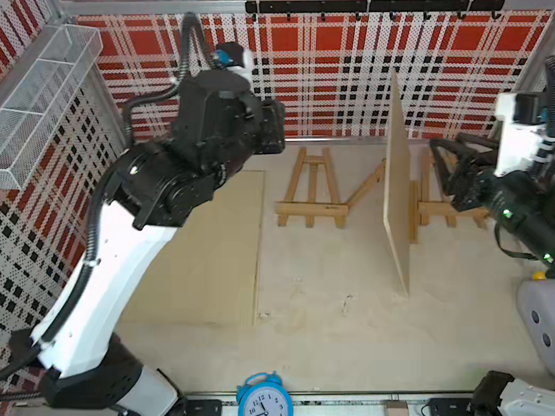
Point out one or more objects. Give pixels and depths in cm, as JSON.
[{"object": "white wire mesh basket", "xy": [15, 141], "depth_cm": 71.9}, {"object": "black hook rail", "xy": [392, 6], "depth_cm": 90.2}, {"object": "blue alarm clock", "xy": [266, 413], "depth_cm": 73.5}]
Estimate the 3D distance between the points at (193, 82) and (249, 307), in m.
0.63
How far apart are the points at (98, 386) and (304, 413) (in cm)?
49.0
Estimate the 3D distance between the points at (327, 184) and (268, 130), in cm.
65.0
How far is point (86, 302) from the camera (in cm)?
38.1
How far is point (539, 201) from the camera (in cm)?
36.3
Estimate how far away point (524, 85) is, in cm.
108.4
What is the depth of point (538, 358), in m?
0.83
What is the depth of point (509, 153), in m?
0.42
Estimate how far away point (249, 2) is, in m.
0.89
